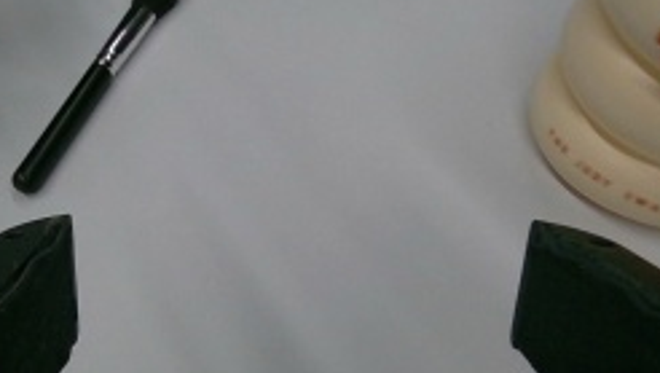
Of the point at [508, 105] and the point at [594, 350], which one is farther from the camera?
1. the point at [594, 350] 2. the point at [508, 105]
2
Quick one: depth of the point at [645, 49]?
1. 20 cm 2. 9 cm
1
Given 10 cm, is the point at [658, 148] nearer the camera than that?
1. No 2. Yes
1
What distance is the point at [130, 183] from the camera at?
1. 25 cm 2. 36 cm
1
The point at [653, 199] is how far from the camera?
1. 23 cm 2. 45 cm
1
